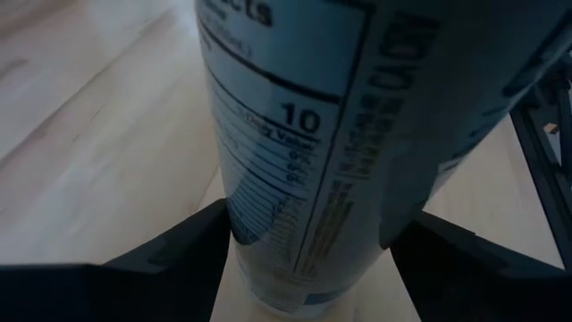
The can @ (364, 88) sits 7.5 cm from the gripper's fingertips.
